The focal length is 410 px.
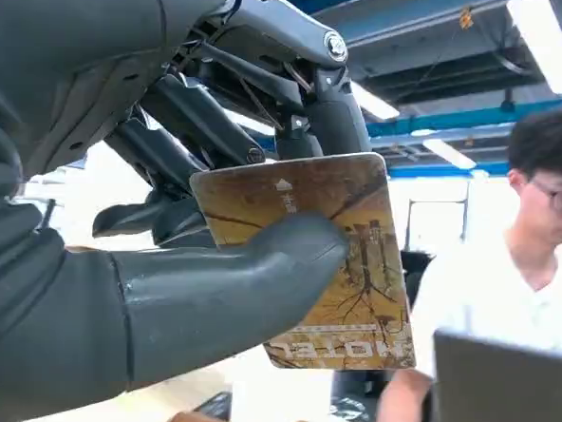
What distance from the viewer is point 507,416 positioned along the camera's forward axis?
0.269m

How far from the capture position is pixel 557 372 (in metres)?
0.243

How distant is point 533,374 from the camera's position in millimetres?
253

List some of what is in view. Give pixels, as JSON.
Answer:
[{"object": "brown patterned hotel card", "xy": [368, 309]}]

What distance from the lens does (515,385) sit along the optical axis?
261mm

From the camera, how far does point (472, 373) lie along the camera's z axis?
27.8 cm

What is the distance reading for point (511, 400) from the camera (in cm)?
26.5

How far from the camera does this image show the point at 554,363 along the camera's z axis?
244mm
